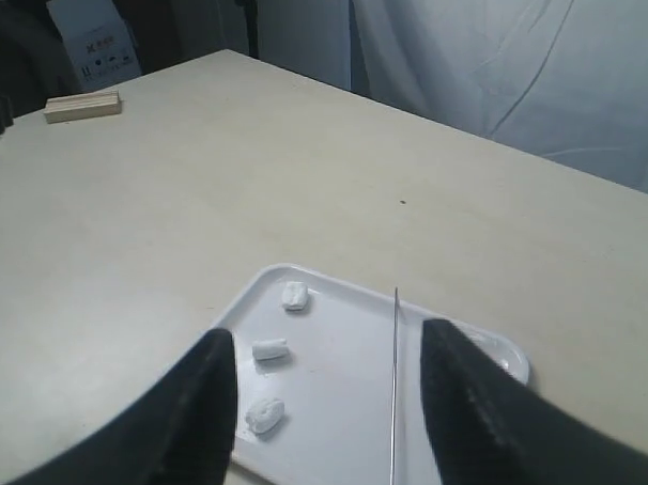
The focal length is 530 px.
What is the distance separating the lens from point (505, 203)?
0.616 m

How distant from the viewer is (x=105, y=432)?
79 mm

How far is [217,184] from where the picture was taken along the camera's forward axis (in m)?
0.682

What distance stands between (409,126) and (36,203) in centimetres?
51.5

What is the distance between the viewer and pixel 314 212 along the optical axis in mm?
623

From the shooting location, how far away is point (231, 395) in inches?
4.45

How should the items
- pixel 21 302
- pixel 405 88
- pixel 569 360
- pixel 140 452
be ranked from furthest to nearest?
pixel 405 88 → pixel 21 302 → pixel 569 360 → pixel 140 452

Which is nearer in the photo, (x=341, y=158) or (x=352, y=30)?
(x=341, y=158)

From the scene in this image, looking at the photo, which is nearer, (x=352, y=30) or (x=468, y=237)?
(x=468, y=237)

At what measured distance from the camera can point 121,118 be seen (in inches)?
33.50

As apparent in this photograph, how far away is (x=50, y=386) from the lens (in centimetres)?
44.9

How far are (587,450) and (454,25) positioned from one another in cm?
89.2

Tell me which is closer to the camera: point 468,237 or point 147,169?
point 468,237

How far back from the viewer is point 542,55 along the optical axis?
764mm

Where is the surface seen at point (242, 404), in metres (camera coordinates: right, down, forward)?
(-0.064, 0.127, 0.423)

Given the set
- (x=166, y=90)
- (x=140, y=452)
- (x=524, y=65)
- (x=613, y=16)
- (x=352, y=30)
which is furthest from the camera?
(x=352, y=30)

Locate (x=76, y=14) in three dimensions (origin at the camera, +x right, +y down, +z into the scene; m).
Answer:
(-0.670, -0.619, 1.417)

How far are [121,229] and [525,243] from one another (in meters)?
0.453

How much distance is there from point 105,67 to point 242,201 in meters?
1.131

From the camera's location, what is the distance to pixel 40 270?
0.565 meters

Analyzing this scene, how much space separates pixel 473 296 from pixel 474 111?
502 mm

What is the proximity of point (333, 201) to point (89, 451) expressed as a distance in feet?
1.876

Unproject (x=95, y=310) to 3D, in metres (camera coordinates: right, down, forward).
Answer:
(-0.220, 0.065, 0.515)
